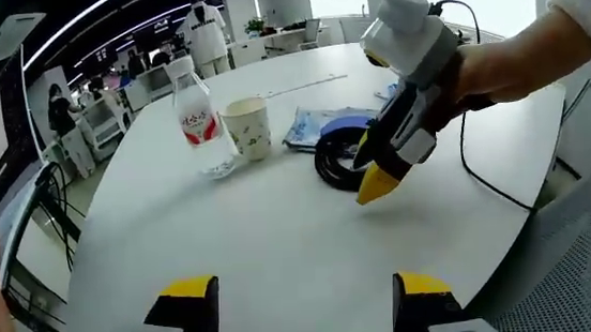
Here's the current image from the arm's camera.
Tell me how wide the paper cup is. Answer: 0.054 m.
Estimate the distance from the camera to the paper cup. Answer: 0.278 m.
